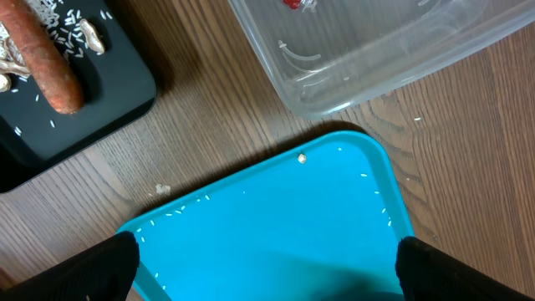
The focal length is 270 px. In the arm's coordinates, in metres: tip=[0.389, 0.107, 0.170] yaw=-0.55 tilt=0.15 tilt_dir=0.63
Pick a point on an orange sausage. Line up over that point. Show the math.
Orange sausage: at (54, 76)
Where the gripper would land: (258, 129)
Error right in the picture ≈ -0.164 m
Error up in the picture ≈ 0.050 m
Picture right, in the arm's axes = (cos(yaw), sin(yaw)) = (cos(-0.55), sin(-0.55)) = (0.853, -0.523)
Picture up, in the arm's axes = (-sin(yaw), cos(yaw)) = (0.523, 0.853)
Move = error right × picture right + error up × picture up = -0.164 × (0.853, -0.523) + 0.050 × (0.523, 0.853) = (-0.114, 0.128) m
Goal = tip + move = (0.389, 0.107) + (-0.114, 0.128) = (0.275, 0.235) m
Distance to move = √((-0.114)² + 0.128²) = 0.171 m
Already lined up (within 0.02 m)? 0.171 ≥ 0.02, so no
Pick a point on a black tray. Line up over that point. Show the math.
Black tray: at (114, 74)
Where the gripper would land: (258, 129)
Error right in the picture ≈ -0.128 m
Error up in the picture ≈ 0.050 m
Picture right, in the arm's axes = (cos(yaw), sin(yaw)) = (cos(-0.55), sin(-0.55)) = (0.853, -0.523)
Picture up, in the arm's axes = (-sin(yaw), cos(yaw)) = (0.523, 0.853)
Move = error right × picture right + error up × picture up = -0.128 × (0.853, -0.523) + 0.050 × (0.523, 0.853) = (-0.083, 0.110) m
Goal = tip + move = (0.389, 0.107) + (-0.083, 0.110) = (0.306, 0.217) m
Distance to move = √((-0.083)² + 0.110²) = 0.138 m
Already lined up (within 0.02 m)? 0.138 ≥ 0.02, so no
